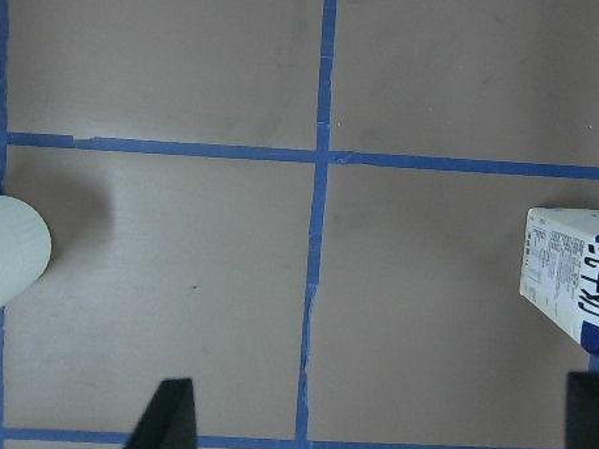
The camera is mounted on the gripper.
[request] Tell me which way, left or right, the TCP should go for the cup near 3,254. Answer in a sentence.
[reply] For alignment with the cup near 3,254, the direction of travel is left.
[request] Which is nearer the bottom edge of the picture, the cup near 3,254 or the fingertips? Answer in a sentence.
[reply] The fingertips are nearer the bottom of the picture than the cup near 3,254.
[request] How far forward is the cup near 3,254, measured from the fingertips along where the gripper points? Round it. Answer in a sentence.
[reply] The fingertips would draw level with the cup near 3,254 after a forward move of 23 cm.
